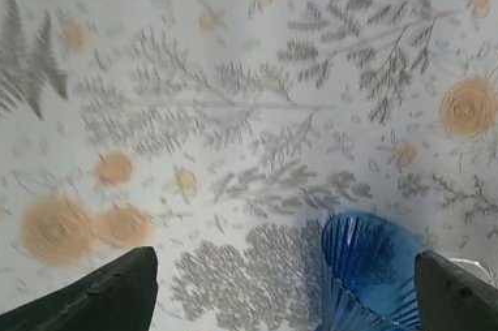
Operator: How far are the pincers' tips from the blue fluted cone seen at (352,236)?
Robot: Close to 204 mm.
